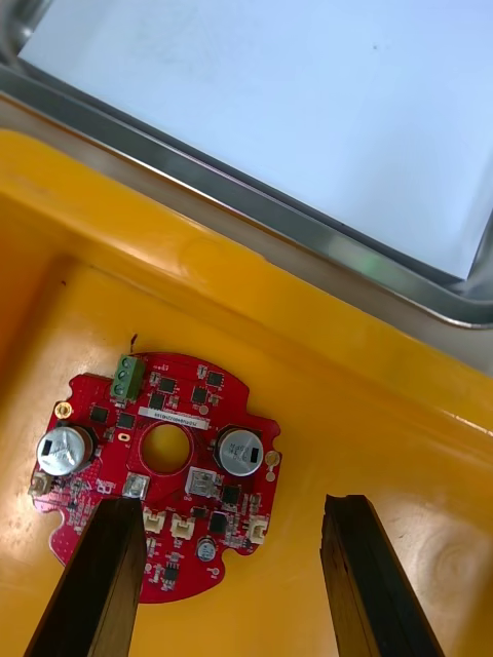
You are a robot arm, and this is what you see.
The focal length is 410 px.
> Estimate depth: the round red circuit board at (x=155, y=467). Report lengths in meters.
0.156 meters
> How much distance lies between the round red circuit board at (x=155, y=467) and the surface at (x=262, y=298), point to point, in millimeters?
90 millimeters
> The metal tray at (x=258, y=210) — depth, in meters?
0.155 meters
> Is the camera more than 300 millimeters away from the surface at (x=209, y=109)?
no
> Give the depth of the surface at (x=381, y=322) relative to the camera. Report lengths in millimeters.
106 millimeters
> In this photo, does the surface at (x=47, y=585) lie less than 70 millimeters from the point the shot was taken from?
no
